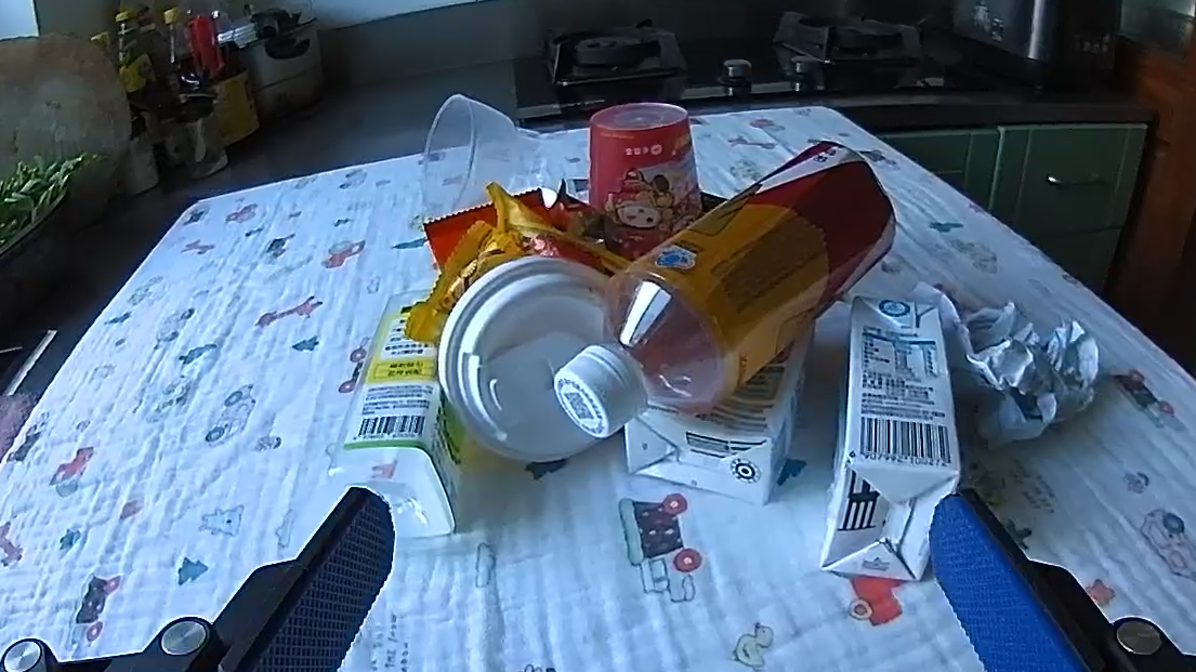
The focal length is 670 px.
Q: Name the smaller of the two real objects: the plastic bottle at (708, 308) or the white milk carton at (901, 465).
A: The white milk carton
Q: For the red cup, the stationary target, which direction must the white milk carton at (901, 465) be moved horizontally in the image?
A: Left
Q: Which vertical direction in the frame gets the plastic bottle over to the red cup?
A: Up
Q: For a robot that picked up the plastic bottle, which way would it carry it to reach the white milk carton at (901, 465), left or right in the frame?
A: Right
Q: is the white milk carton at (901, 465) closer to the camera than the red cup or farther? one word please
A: Closer
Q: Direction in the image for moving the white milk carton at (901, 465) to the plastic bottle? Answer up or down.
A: Up
